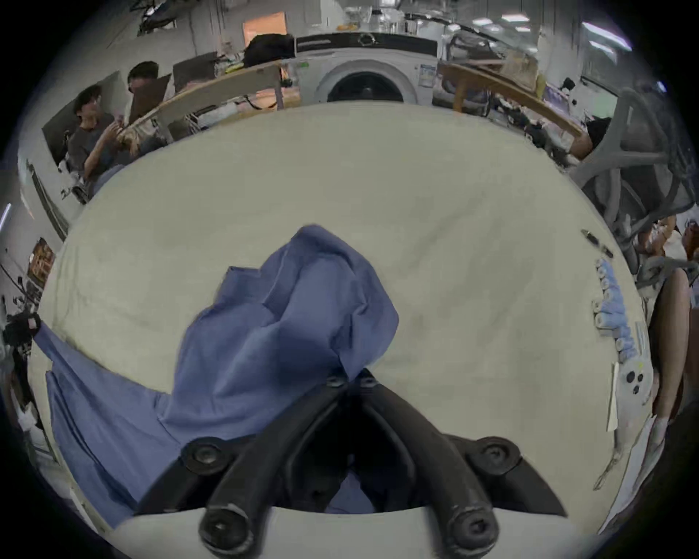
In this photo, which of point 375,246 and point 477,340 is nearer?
point 477,340

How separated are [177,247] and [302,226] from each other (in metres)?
0.148

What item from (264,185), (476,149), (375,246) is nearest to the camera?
(375,246)

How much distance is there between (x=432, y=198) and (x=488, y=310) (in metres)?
0.126

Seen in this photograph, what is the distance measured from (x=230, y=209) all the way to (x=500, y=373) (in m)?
0.290

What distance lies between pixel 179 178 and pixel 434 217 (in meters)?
0.427

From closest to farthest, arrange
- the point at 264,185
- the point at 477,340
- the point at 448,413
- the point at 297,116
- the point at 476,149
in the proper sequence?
the point at 448,413 → the point at 477,340 → the point at 264,185 → the point at 476,149 → the point at 297,116

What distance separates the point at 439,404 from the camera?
103 millimetres

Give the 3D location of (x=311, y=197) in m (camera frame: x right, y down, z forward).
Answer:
(-0.039, -0.084, 0.198)

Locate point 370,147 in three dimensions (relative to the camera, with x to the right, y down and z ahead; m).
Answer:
(0.031, -0.193, 0.262)

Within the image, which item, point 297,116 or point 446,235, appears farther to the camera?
point 297,116

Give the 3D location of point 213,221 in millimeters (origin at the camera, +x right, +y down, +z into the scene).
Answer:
(-148, -63, 188)

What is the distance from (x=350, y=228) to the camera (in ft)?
0.568

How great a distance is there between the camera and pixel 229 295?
0.137 meters

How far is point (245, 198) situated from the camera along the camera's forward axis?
0.205 metres

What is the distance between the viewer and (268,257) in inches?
6.03

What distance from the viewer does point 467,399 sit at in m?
0.103

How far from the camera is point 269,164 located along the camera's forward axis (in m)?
0.246

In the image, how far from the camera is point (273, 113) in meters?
0.452

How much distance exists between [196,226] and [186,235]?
1.5 centimetres

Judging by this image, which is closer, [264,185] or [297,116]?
[264,185]

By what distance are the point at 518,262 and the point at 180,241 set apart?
1.152 feet

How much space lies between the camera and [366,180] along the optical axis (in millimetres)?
211
